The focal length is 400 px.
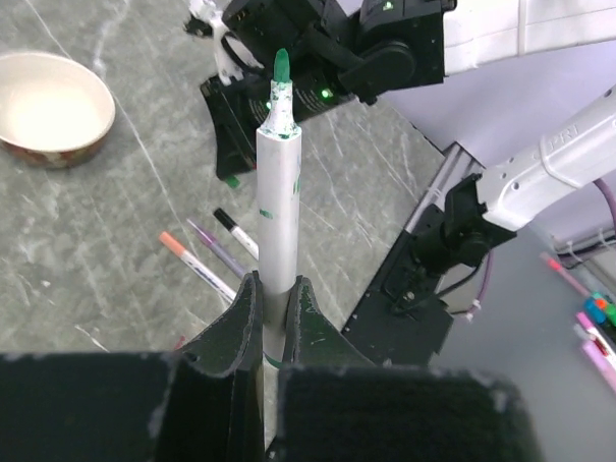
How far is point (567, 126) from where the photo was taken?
0.375 meters

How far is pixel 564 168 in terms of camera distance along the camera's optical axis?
374mm

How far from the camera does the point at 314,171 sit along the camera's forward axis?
1.849 feet

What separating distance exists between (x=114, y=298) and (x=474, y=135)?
0.661 m

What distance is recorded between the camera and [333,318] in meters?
0.473

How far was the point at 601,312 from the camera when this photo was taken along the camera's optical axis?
697 mm

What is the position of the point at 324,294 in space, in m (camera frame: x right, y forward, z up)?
(0.019, 0.481, -0.077)

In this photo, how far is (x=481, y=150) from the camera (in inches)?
29.66

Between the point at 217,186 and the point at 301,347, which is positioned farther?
the point at 217,186

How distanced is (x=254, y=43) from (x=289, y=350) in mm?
283

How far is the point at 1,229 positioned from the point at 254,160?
241mm

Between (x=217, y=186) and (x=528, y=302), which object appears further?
(x=528, y=302)

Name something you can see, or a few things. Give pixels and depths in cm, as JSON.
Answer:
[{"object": "green-tipped pen", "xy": [279, 194], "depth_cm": 11.0}]

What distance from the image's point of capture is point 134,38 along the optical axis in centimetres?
52.5

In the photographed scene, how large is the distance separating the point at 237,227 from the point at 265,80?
166 millimetres

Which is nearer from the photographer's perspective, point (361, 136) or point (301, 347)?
point (301, 347)

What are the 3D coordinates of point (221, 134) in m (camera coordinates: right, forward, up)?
(-0.094, 0.432, 0.104)

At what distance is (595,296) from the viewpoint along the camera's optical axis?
723 millimetres
